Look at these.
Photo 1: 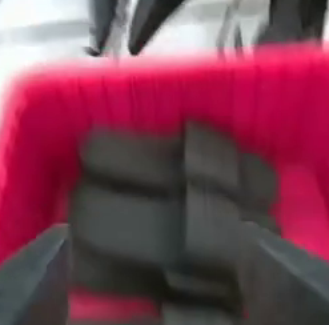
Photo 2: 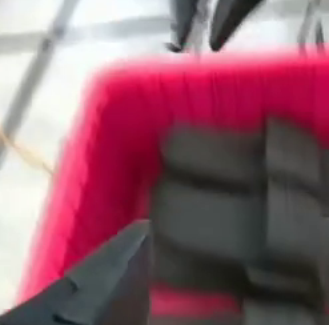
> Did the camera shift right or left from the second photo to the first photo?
right
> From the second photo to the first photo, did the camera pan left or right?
right
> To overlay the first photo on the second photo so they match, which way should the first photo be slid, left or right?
right
